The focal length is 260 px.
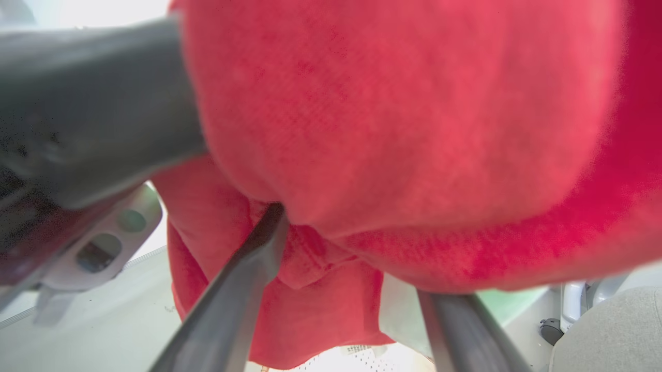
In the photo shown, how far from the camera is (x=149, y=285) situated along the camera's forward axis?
68.9 cm

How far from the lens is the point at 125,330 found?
1.943ft

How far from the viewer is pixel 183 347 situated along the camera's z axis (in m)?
0.05

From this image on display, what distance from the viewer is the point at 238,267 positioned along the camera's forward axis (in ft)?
0.24

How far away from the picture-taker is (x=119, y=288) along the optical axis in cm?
68.4

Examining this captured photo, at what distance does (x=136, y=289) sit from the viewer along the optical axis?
68.7 centimetres
